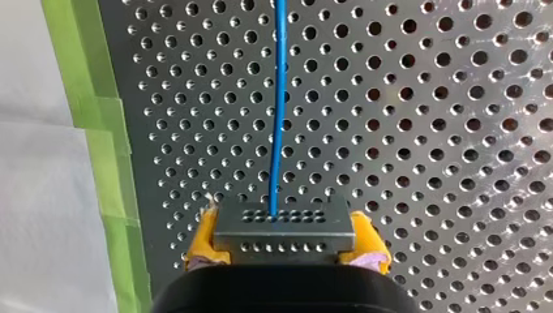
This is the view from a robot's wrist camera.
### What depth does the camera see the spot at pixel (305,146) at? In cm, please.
28.1 cm

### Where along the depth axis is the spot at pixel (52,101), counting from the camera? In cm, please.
32.9 cm

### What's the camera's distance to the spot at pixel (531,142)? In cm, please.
24.0 cm

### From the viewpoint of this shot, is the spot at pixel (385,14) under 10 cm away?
no

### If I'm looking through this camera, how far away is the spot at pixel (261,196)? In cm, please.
30.5 cm

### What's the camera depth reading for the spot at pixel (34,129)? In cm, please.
34.7 cm

